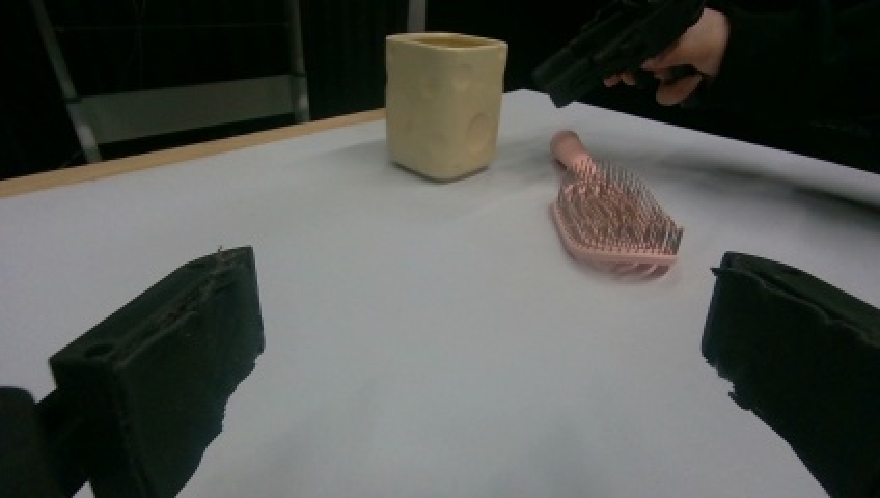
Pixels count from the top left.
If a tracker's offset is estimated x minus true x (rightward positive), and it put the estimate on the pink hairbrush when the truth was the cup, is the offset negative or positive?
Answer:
Positive.
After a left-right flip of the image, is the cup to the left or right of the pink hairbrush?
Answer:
Right.
